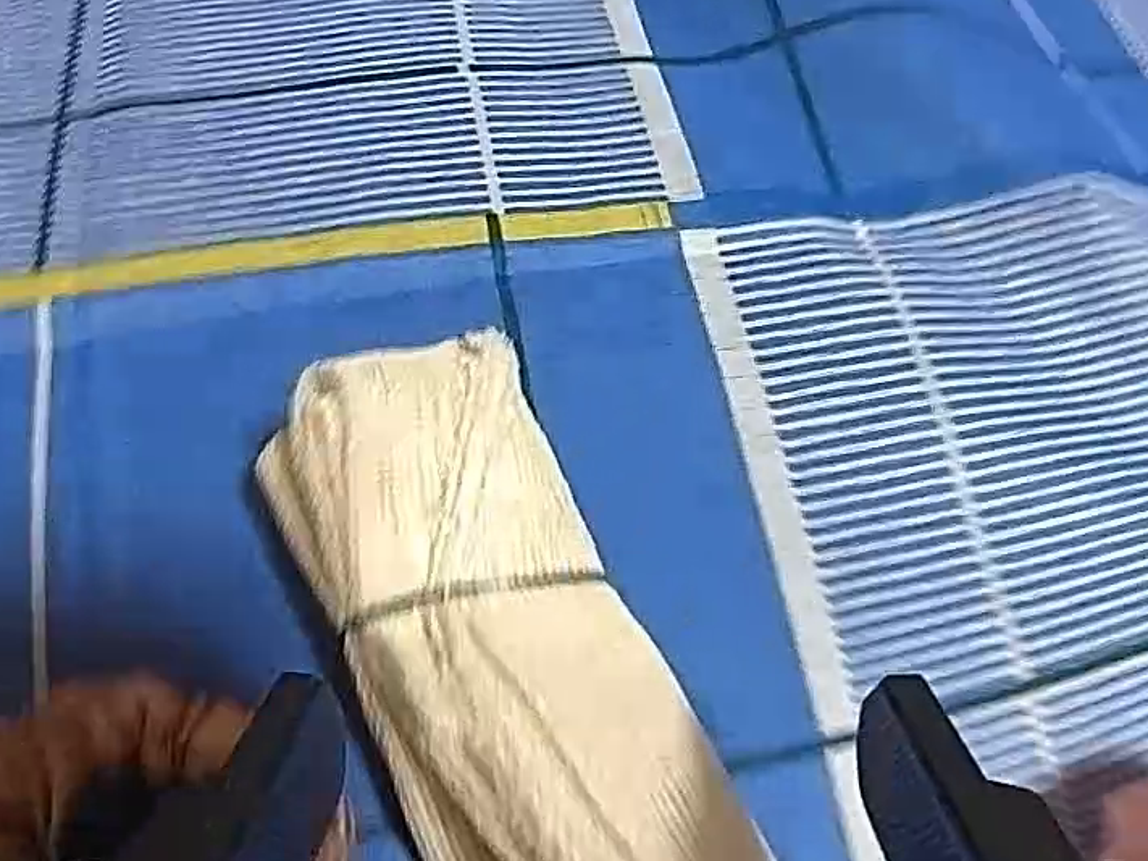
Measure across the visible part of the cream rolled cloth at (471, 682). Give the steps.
Physical size ~ 4.3 cm
Edges: (369, 735), (625, 604)
Size in the image = sqrt((625 - 369)**2 + (735 - 604)**2) = 288 px
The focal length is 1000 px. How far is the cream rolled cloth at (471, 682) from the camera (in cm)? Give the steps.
Distance = focal length * physical size / size in the image = 1000 * 4.3 / 288 = 14.9 cm
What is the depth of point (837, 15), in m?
0.22
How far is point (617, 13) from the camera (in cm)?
23.1
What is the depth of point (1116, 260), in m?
0.21
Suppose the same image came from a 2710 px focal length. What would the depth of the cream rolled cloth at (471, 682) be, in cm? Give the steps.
Distance = focal length * physical size / size in the image = 2710 * 4.3 / 288 = 40.5 cm
